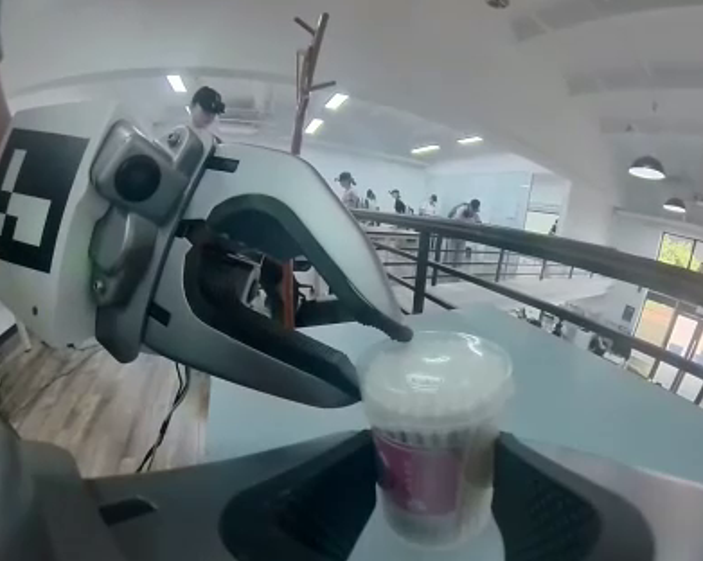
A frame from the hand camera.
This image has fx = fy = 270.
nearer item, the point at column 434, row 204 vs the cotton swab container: The cotton swab container
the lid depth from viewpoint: 8.8 cm
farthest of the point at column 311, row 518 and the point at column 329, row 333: The point at column 329, row 333
